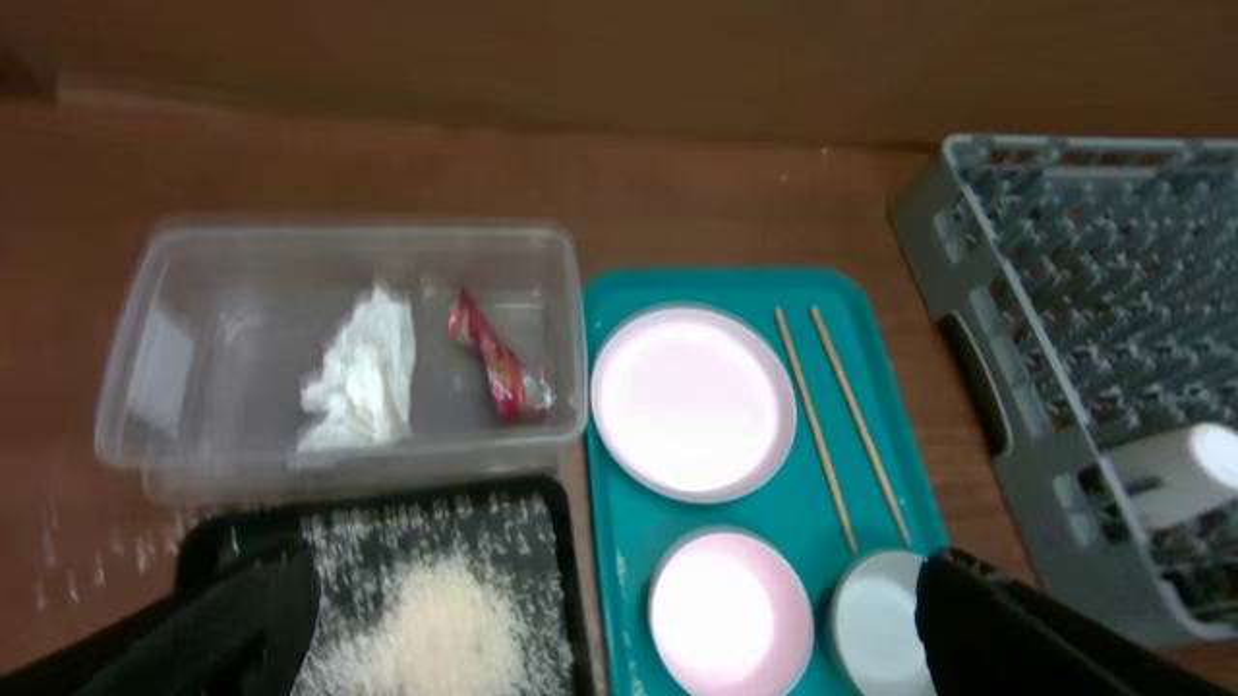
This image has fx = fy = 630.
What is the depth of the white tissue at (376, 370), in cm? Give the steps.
Physical size ≈ 6.8 cm
Opposite edges: (323, 367), (410, 373)
Size in pixels = √((410 - 323)² + (373 - 367)²) = 87 px
Distance = focal length × physical size / size in pixels = 630 × 6.8 / 87 = 49.2 cm
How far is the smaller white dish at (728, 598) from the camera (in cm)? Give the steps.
Physical size ≈ 11.9 cm
Opposite edges: (650, 612), (811, 612)
Size in pixels = 811 - 650 = 161 px
Distance = focal length × physical size / size in pixels = 630 × 11.9 / 161 = 46.6 cm
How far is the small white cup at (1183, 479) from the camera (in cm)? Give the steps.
Physical size ≈ 6.6 cm
Opposite edges: (1168, 434), (1195, 515)
Size in pixels = √((1195 - 1168)² + (515 - 434)²) = 85 px
Distance = focal length × physical size / size in pixels = 630 × 6.6 / 85 = 48.9 cm
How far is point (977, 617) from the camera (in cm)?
8.0
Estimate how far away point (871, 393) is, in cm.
61.0
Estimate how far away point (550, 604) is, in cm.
47.4
